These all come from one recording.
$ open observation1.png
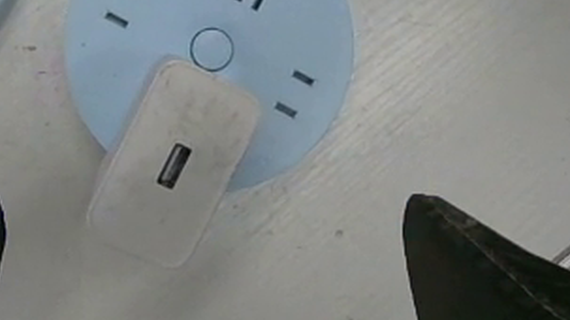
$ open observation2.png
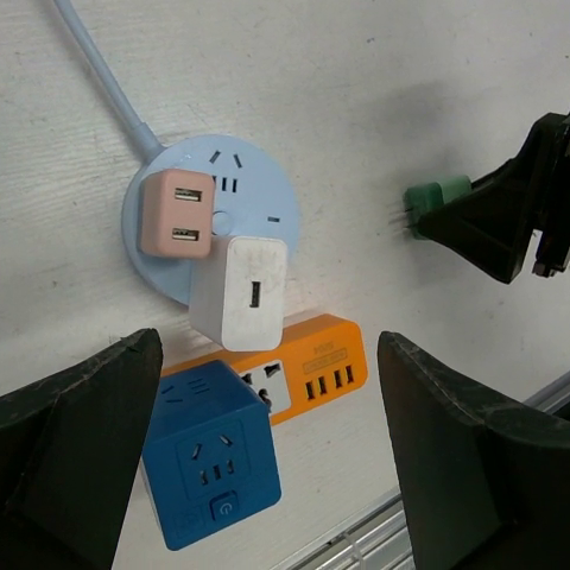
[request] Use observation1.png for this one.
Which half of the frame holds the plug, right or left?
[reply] left
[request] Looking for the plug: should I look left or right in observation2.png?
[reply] left
